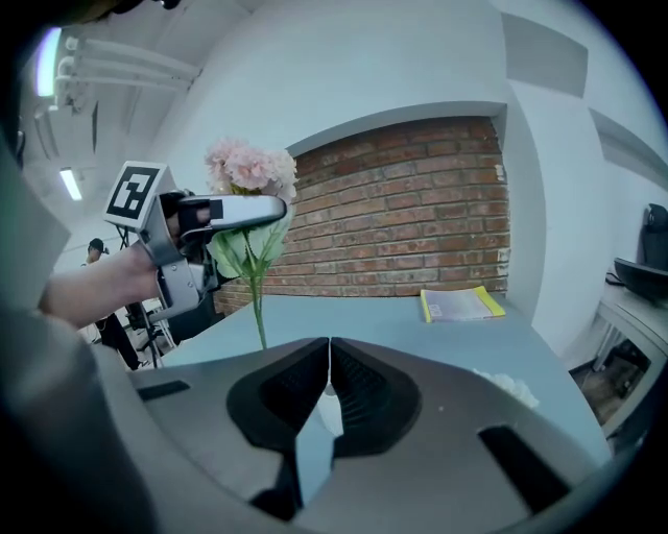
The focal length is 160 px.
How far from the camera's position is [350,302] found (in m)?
0.665

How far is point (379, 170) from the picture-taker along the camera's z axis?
0.537 m

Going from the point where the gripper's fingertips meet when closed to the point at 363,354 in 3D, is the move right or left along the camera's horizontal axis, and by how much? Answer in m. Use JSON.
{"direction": "right", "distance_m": 0.025}

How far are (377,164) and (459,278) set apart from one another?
54.6 centimetres

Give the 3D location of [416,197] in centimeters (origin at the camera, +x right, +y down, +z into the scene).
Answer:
(30.9, -23.4, 51.2)

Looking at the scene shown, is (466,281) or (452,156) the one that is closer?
(452,156)

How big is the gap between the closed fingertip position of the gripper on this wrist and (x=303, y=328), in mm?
478

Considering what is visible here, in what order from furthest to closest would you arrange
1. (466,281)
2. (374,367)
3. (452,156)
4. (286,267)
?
1. (286,267)
2. (466,281)
3. (452,156)
4. (374,367)

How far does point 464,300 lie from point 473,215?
0.307 meters

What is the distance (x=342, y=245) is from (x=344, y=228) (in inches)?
2.84

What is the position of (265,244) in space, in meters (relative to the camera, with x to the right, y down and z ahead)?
(-0.070, -0.018, 0.158)

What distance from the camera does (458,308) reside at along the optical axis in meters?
0.423

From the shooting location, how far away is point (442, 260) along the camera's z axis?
1.734 ft

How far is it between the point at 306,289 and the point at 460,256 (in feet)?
2.334

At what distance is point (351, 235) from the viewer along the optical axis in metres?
0.647

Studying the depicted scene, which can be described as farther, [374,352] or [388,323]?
[388,323]

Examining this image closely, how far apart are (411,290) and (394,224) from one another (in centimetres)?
27.7

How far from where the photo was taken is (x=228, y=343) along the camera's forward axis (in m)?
0.485

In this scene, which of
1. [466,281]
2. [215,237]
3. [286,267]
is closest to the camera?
[215,237]

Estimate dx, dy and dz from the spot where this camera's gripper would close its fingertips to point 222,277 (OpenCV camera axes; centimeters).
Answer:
(-13.1, -3.3, 6.9)

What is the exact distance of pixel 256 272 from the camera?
15.8 centimetres

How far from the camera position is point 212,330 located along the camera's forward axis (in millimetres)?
585

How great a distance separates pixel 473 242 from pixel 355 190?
0.495 m

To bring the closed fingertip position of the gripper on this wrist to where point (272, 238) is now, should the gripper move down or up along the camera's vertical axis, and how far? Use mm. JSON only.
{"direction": "up", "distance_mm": 78}

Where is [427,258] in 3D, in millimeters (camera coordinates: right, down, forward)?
(364, -14, 550)

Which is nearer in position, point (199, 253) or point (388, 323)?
point (199, 253)

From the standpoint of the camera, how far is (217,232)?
131mm
